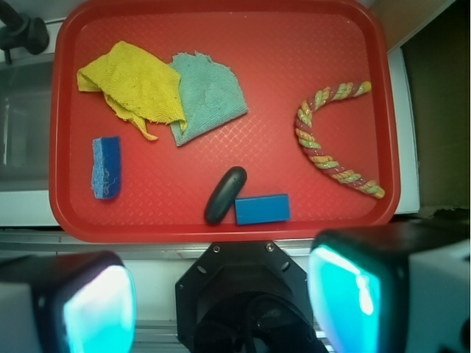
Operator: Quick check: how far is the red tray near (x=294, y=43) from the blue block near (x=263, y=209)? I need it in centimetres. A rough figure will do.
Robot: approximately 20 cm
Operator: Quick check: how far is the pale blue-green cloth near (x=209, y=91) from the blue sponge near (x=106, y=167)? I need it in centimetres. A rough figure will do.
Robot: approximately 14 cm
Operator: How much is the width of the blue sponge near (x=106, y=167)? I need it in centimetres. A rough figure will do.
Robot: approximately 3 cm
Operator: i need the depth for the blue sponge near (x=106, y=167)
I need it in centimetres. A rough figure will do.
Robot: approximately 26 cm
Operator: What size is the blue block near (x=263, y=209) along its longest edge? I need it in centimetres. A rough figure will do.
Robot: approximately 6 cm
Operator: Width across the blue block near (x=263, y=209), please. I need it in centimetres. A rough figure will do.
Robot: approximately 3 cm
